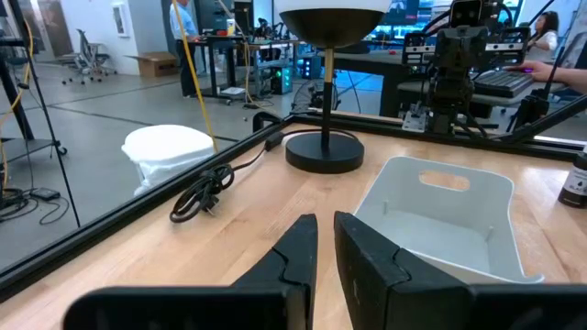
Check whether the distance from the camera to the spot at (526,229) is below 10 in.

nope

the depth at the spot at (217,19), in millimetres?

4101

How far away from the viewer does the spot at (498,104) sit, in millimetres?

823

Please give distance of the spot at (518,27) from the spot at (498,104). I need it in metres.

0.436

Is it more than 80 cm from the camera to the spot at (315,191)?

nope

